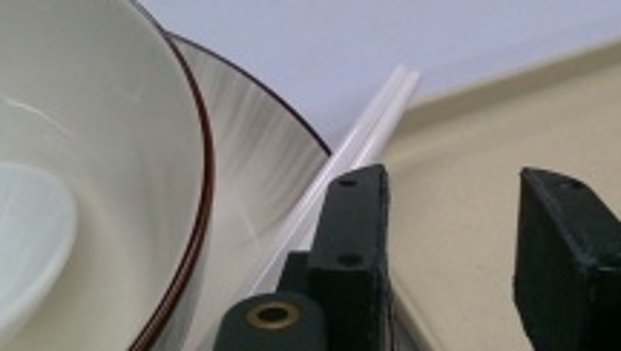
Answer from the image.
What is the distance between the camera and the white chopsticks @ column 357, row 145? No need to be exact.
~0.18 m.

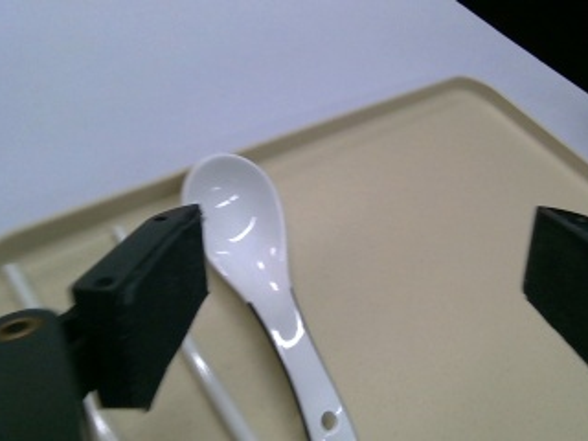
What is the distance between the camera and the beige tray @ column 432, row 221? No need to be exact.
~0.23 m.

